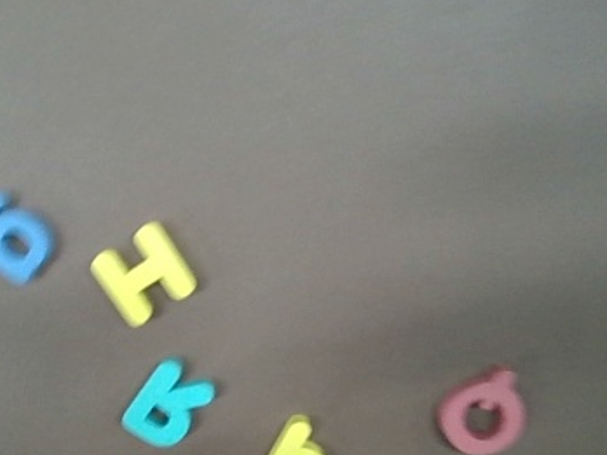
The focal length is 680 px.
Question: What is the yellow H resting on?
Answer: The yellow H is lying on a plain grey-brown surface.

Question: Compute the norm of the vector from the point at (426,175) to the point at (46,161). I need it in mm.
Answer: 146

Question: what's the real distance the point at (157,403) to the point at (222,445)
I need it in mm.
Answer: 35

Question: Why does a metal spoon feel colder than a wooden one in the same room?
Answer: Metal conducts heat away from your hand faster than wood does.

Question: What's the distance to the point at (157,403) from the camera position in mm?
Answer: 264

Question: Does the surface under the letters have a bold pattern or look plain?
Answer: It looks plain, with no bold pattern.

Question: Need to know if the point at (606,443) is further from the camera than the point at (46,161).
Answer: yes

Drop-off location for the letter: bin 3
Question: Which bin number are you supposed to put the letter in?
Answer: Bin 3

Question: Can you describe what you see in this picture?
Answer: Several colourful toy letters in blue, yellow, teal and pinkish red are scattered on a plain grey-brown surface, with some cut off at the edges.

